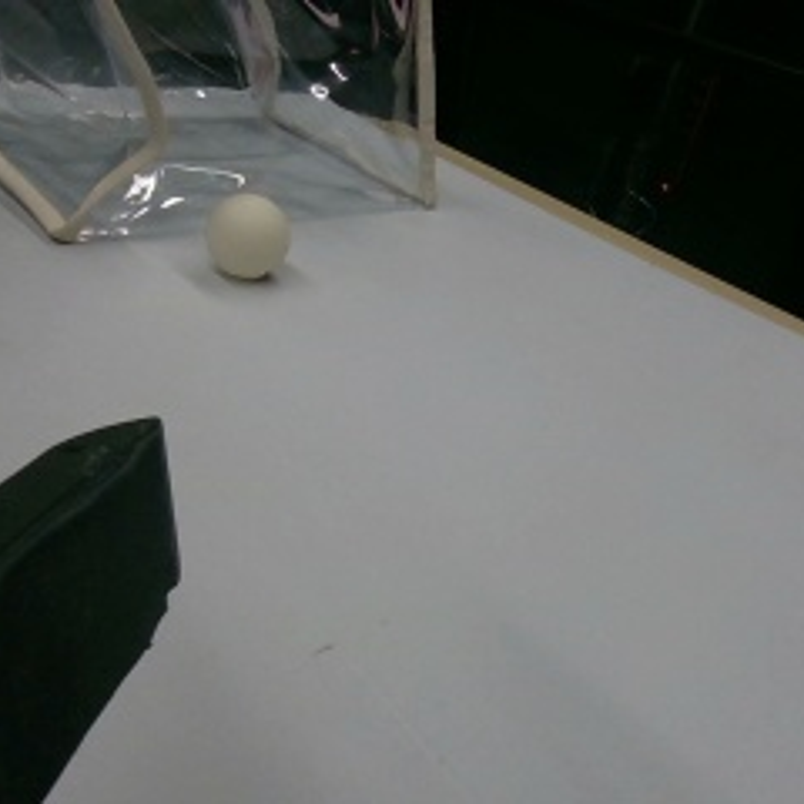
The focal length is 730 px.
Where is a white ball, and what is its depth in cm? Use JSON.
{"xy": [246, 232], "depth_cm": 33.6}
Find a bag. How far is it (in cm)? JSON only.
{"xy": [102, 112], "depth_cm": 49.4}
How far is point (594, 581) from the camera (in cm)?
23.9
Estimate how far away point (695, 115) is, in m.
1.723
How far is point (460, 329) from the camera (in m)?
0.362
